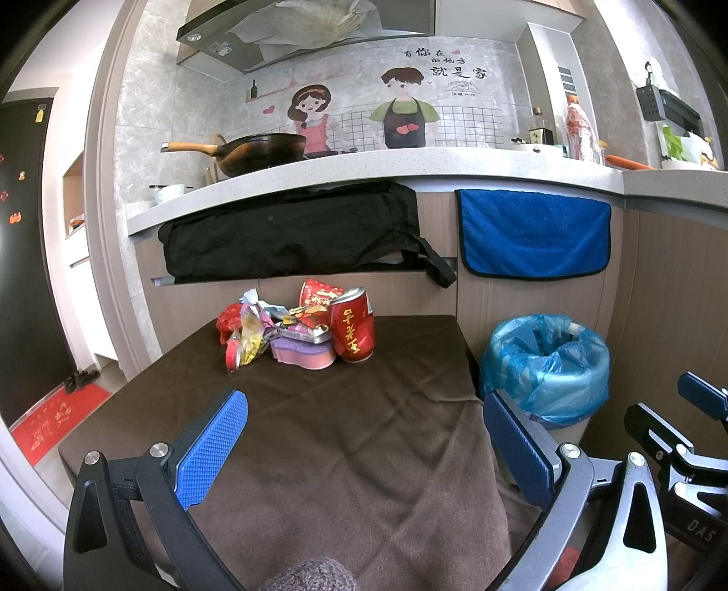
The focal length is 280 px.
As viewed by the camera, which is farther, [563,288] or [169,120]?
[169,120]

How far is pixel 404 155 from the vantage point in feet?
1.475

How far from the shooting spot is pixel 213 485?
209mm

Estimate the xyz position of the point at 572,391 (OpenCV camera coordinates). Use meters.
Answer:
(0.298, 0.122, 0.307)

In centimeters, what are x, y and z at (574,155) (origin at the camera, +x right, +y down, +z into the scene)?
(63.2, -45.7, 56.8)

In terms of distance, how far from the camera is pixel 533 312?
522mm

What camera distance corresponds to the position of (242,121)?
1.006m

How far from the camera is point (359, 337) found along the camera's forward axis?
414 millimetres

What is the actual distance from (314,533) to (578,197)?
2.284 feet

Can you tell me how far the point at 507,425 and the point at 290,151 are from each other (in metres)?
0.938

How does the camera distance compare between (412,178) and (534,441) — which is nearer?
(534,441)

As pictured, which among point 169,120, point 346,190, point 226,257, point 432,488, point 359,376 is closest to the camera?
point 432,488

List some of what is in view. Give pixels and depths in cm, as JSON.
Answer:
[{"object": "brown-draped desk", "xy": [341, 432], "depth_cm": 28.7}, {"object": "lined bin", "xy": [546, 368], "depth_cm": 34.0}, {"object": "red can", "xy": [353, 329], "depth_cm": 40.5}]

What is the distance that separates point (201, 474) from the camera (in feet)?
0.216

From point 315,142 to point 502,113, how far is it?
0.775m

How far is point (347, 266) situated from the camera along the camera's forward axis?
0.564 meters

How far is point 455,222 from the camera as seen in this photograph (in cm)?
49.7

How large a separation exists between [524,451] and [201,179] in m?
1.303
